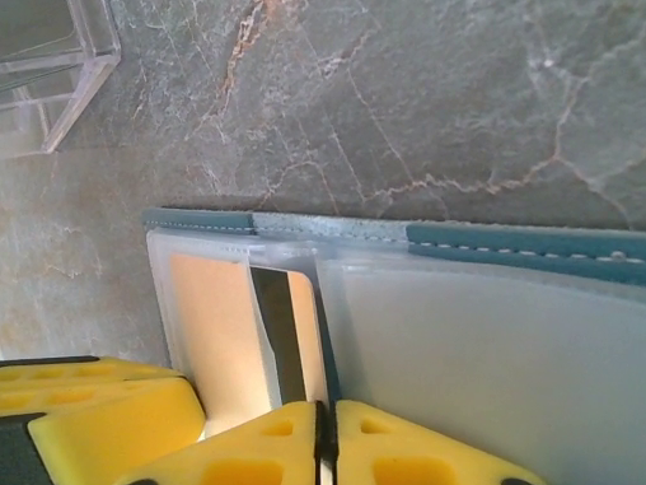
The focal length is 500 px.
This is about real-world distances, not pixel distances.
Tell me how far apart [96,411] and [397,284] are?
2.90 inches

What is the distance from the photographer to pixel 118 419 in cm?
11.2

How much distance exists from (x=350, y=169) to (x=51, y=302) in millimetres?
261

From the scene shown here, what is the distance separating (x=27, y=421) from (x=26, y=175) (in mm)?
201

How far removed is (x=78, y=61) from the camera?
0.469 feet

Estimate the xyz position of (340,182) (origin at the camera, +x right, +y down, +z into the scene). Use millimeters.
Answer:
(3, -11, 89)

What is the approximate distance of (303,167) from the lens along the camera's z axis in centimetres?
9.5

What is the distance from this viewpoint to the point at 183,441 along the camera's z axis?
0.127 m

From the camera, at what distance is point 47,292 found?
0.947ft

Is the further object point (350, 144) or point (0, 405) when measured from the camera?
point (0, 405)

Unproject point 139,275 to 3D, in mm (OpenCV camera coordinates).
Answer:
(-64, 11, 173)

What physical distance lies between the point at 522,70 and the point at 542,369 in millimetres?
38

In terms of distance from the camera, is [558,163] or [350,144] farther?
[350,144]

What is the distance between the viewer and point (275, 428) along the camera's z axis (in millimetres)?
79

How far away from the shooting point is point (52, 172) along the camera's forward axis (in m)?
0.221

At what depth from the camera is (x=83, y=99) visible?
160mm

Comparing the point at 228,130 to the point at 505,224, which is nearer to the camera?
the point at 505,224

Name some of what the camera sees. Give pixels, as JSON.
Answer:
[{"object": "clear plastic box", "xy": [5, 38]}]
